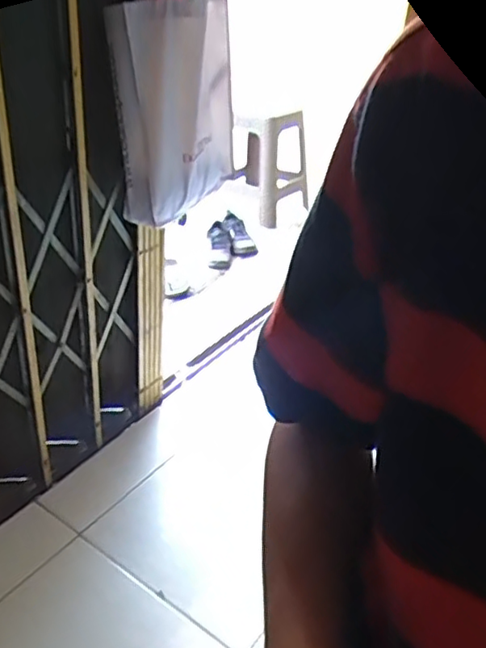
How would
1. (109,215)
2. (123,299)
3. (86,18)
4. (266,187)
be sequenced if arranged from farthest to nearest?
1. (266,187)
2. (123,299)
3. (109,215)
4. (86,18)

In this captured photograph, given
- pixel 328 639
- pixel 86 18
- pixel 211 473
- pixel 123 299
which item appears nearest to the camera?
pixel 328 639

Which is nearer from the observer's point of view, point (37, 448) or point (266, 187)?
point (37, 448)

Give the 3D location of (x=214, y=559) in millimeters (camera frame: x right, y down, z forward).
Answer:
(-62, 507, 1327)

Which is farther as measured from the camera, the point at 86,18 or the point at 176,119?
the point at 176,119

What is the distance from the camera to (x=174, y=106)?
1.08 metres

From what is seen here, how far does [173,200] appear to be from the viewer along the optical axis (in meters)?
1.17

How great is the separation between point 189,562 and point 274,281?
58.83 inches

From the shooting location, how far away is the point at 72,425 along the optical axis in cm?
139.0

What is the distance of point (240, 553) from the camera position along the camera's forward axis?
1366 millimetres

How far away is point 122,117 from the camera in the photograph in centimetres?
106.0

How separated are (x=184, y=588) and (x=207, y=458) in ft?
1.15

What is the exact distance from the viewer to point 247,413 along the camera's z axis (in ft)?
5.64

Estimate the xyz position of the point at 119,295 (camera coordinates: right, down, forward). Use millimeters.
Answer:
(-264, -60, 1315)

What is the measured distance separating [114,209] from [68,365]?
334 mm

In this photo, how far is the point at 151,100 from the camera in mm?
1042

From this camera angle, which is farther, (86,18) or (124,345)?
(124,345)

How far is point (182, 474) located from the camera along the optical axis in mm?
1457

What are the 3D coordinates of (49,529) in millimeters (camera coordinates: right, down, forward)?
(-379, 403, 1199)

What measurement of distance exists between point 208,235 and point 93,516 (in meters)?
1.37

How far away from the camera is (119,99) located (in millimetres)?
1037

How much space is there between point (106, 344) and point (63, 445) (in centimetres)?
27.1

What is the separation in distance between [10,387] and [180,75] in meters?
0.65
